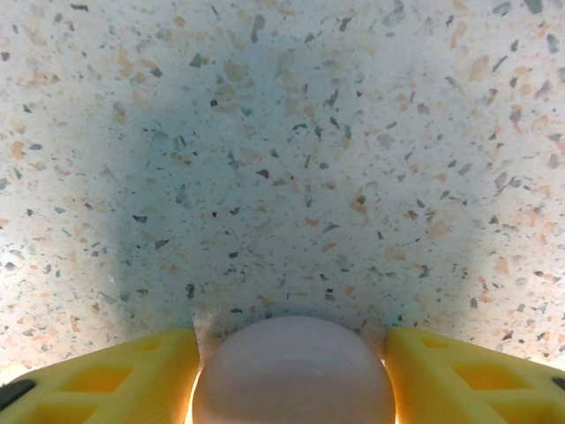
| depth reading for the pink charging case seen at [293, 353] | 7.5 centimetres |
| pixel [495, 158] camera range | 7.7 centimetres |
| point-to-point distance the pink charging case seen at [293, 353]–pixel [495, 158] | 6.3 centimetres |
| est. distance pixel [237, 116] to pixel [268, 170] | 1.4 centimetres |
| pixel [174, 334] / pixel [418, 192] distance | 6.8 centimetres |
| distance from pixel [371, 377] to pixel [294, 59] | 7.0 centimetres |
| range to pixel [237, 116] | 7.4 centimetres |
